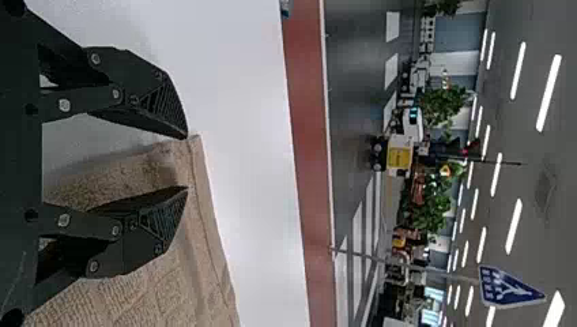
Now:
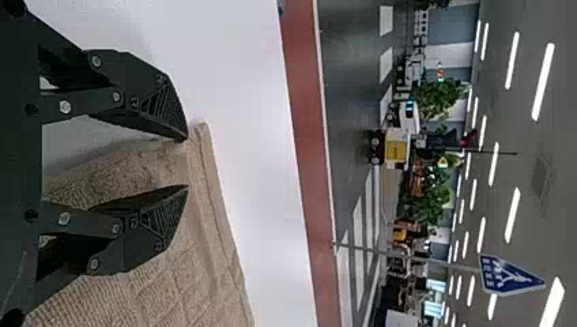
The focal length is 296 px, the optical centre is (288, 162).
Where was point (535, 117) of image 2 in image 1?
[539, 128]
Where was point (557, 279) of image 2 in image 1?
[558, 293]
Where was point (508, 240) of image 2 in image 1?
[508, 251]
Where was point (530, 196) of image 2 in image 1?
[532, 207]
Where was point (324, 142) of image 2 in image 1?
[326, 146]
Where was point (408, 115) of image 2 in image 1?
[412, 121]
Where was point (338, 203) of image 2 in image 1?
[338, 208]
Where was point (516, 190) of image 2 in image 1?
[518, 200]
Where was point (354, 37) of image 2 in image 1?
[360, 42]
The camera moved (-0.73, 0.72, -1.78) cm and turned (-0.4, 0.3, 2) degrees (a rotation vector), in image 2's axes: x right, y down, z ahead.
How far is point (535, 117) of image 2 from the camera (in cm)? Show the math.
In image 1: (539, 128)
Lens distortion: small
Without the rotation = (539, 128) rotated by (0.4, -0.3, -2) degrees = (535, 117)
Disparity in x = 535 - 535 = 0 px, too small to triangulate
Estimated depth ≈ 504.5 cm
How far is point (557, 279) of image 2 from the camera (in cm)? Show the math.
In image 1: (558, 293)
Lens distortion: small
Without the rotation = (558, 293) rotated by (0.4, -0.3, -2) degrees = (559, 281)
Disparity in x = 559 - 557 = 2 px, too small to triangulate
Estimated depth ≈ 390.4 cm
